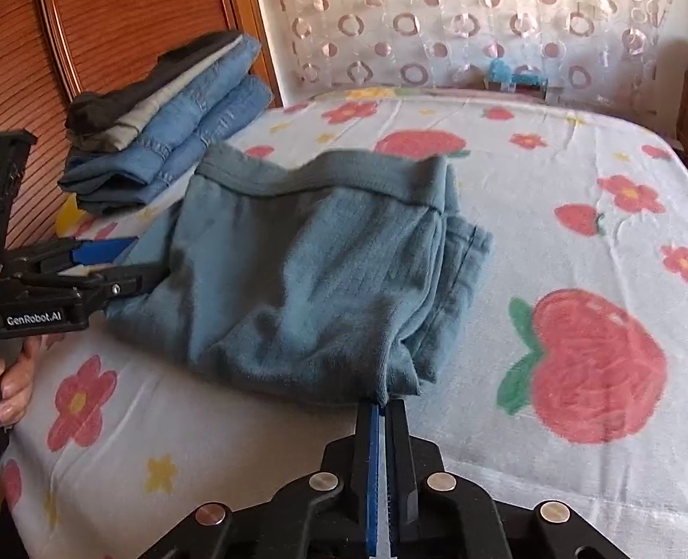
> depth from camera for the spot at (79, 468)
15 centimeters.
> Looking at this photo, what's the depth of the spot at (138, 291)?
20 centimeters.
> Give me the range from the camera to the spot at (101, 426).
17 centimeters.
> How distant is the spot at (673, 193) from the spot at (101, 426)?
45 centimeters.
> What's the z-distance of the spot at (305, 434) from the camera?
15 centimeters.
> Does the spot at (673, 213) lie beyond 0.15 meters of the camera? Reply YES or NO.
YES.
